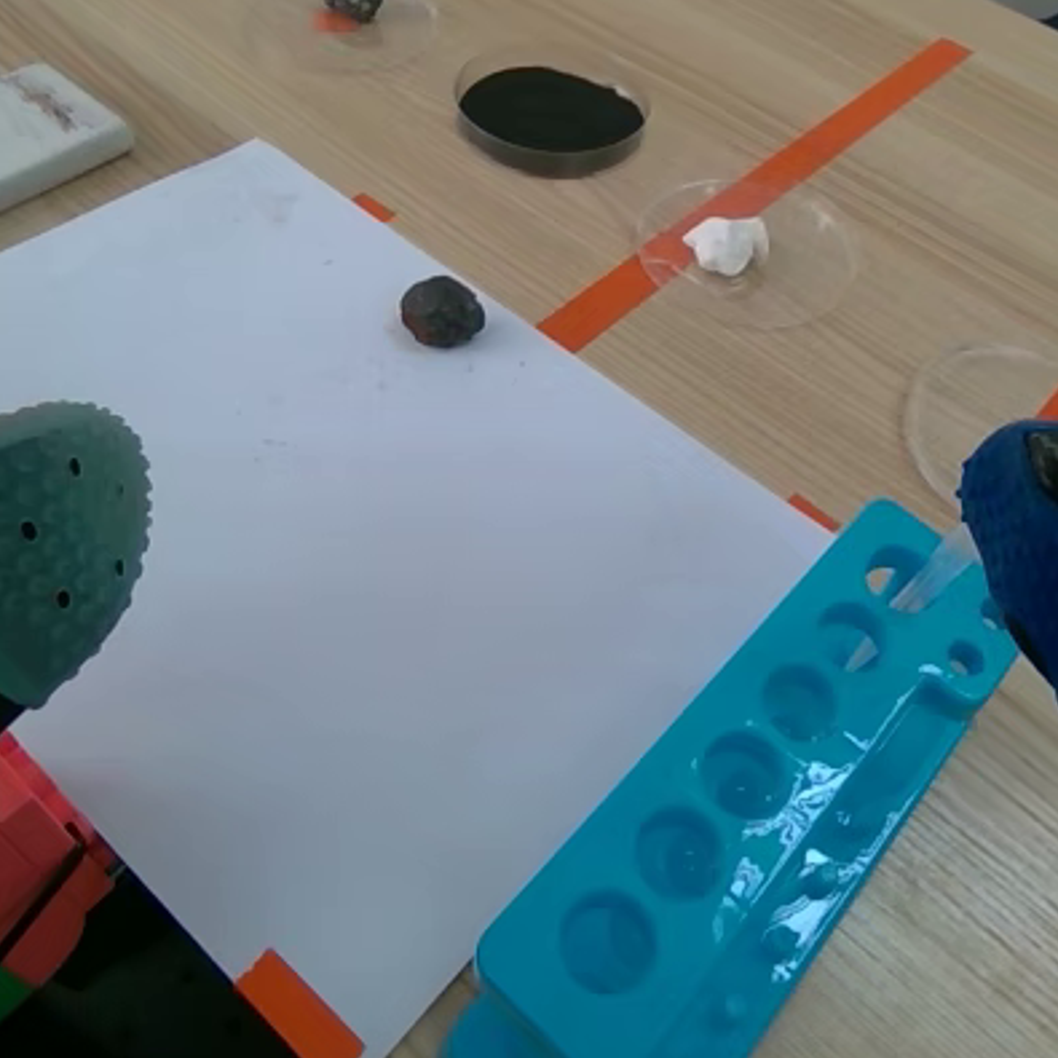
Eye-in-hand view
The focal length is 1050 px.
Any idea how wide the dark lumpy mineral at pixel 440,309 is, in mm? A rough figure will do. ~27 mm
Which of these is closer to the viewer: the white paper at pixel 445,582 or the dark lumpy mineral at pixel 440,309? the white paper
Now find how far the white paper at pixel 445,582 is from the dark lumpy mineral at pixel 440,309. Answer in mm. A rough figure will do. ~103 mm
